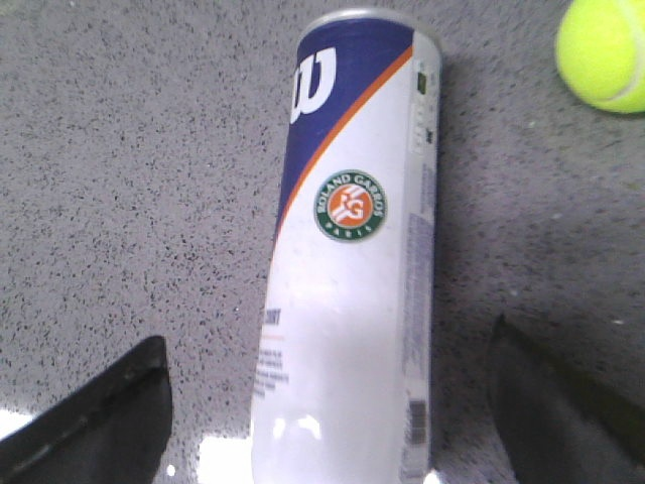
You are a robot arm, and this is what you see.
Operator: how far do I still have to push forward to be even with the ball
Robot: 13.6 centimeters.
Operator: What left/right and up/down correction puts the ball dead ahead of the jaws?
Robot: 11.8 centimeters to the right, then 7.4 centimeters up.
